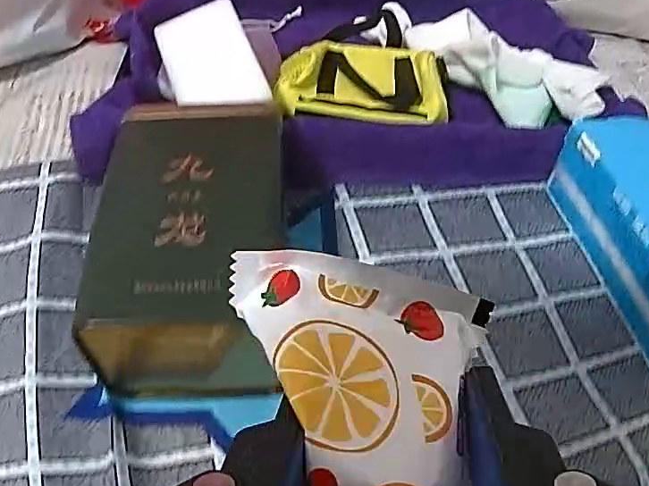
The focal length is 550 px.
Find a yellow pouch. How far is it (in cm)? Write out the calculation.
Pixel: (365, 83)
Edges: (278, 75), (445, 88)
Size in pixels = √((445 − 278)² + (88 − 75)²) = 168 px
Actual size ≈ 10.0 cm
Distance = focal length × actual size / size in pixels = 550 × 10.0 / 168 = 32.7 cm
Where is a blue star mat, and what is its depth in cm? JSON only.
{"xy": [167, 409], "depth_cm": 20.9}
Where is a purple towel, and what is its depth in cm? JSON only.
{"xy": [400, 149], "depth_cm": 29.4}
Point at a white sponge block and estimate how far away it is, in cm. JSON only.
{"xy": [210, 60], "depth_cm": 28.5}
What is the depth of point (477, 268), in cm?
28.1
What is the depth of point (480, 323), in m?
0.131
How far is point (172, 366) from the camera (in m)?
0.194
